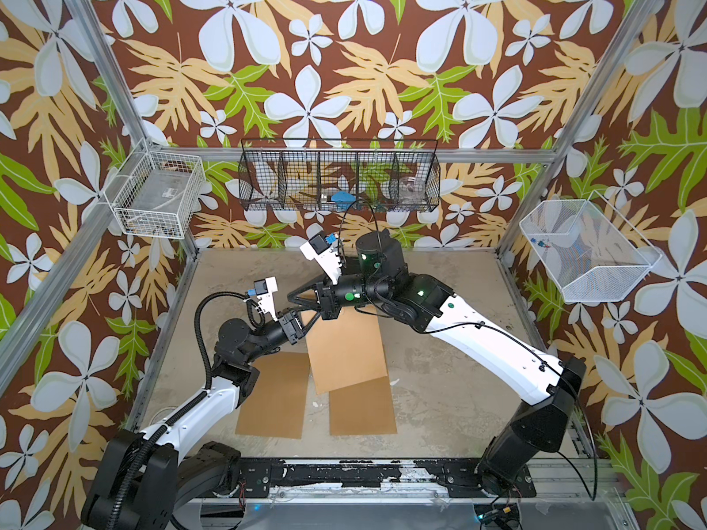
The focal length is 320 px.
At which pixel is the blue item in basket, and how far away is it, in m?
(345, 200), 0.955 m
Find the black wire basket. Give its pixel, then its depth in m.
(297, 176), 1.018 m
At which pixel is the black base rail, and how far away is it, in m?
(271, 478), 0.761 m
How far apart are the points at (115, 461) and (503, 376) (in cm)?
53.7
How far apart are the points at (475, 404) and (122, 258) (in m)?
1.022
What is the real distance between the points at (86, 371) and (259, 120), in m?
0.752
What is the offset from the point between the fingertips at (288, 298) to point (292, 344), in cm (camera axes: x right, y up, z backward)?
0.5, -9.3, -2.6
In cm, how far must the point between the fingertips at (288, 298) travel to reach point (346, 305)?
12.0
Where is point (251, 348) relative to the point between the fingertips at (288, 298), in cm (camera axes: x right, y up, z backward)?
-7.1, -9.7, -0.3
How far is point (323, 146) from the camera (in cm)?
95.0
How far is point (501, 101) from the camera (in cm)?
85.1
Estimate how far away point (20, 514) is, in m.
0.562
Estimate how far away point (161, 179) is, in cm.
95.3
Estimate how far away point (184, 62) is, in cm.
78.2
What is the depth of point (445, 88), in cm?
82.5
